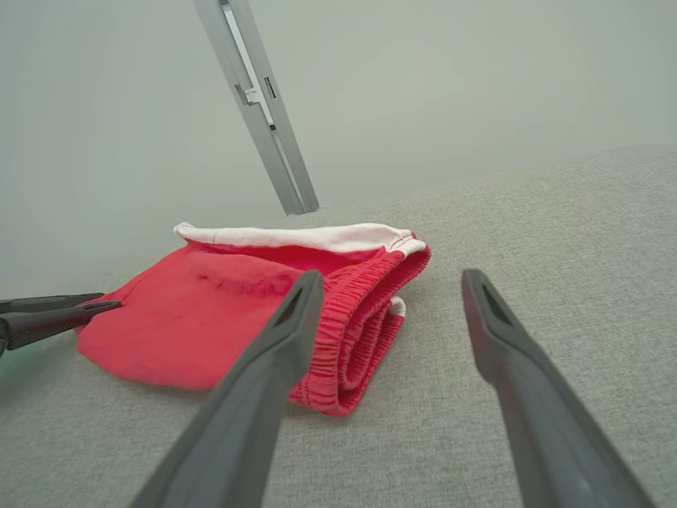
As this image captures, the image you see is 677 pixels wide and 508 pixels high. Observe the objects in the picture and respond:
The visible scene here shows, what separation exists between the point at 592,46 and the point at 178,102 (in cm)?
73.2

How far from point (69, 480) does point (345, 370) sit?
0.17 meters

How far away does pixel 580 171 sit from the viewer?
336 millimetres

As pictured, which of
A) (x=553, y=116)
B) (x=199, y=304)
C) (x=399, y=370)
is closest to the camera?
(x=399, y=370)

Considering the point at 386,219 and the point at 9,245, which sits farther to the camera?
the point at 9,245

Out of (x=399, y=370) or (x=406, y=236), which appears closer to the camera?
(x=399, y=370)

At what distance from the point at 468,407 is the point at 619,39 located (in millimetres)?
698

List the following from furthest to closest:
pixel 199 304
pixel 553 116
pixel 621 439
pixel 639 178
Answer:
1. pixel 553 116
2. pixel 639 178
3. pixel 199 304
4. pixel 621 439

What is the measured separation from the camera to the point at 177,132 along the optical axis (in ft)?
2.26

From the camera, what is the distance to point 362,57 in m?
0.59

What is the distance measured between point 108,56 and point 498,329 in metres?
0.78

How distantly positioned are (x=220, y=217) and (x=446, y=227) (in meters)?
0.59

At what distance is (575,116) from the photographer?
598 millimetres

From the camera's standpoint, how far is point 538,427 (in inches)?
2.37

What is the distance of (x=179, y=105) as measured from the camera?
65.9 cm

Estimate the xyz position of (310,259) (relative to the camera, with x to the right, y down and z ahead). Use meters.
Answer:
(-0.018, 0.004, 0.243)

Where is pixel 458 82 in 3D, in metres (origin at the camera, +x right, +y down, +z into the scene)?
(0.211, -0.303, 0.590)

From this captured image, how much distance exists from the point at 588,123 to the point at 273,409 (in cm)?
76.7

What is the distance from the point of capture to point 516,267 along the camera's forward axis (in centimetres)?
23.7

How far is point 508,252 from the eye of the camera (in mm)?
253

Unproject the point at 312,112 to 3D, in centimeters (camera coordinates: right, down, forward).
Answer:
(-4.5, -25.9, 64.5)

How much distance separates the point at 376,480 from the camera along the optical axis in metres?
0.16

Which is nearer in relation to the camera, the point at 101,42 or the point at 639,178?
the point at 639,178
